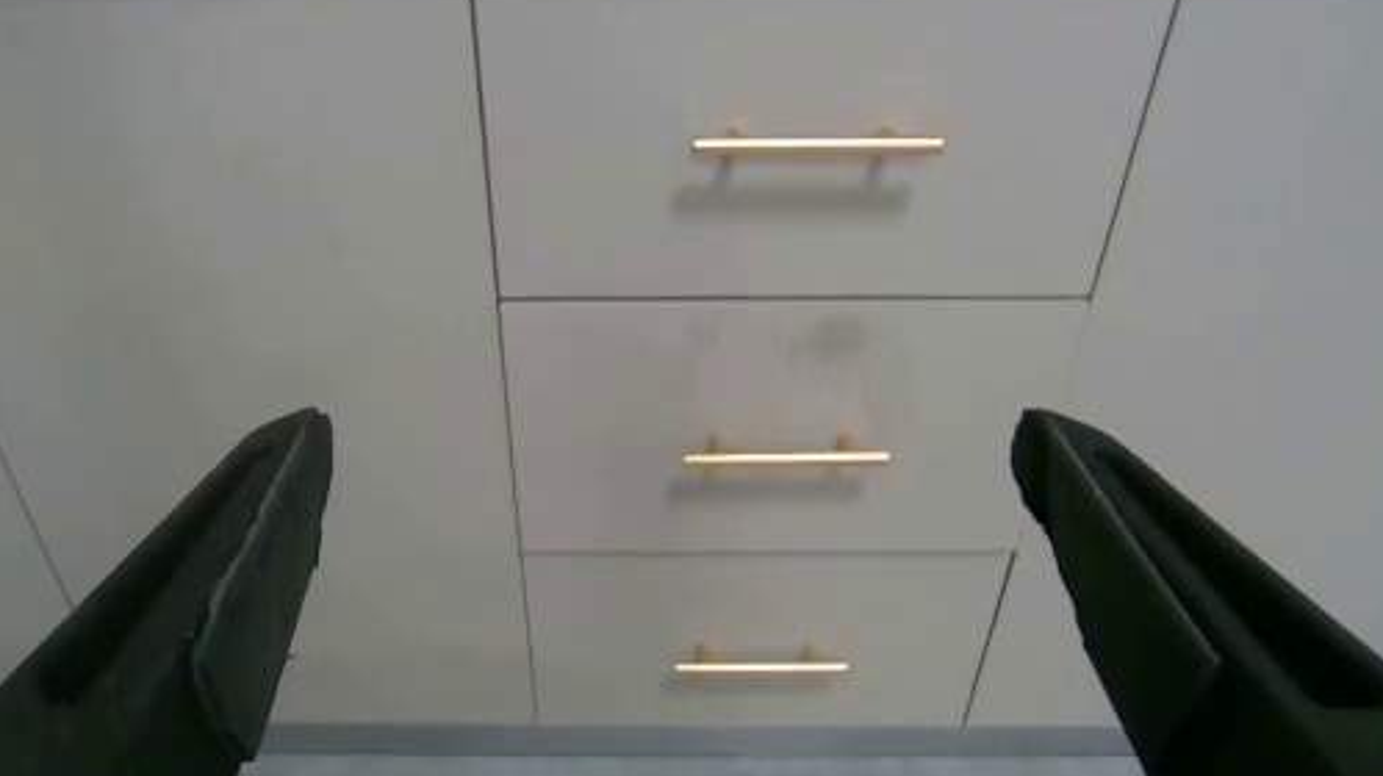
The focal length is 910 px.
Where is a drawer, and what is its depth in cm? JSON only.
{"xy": [644, 54], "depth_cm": 49.8}
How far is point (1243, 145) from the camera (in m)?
0.522
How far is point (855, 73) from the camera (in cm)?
50.2
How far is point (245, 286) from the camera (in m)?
0.583
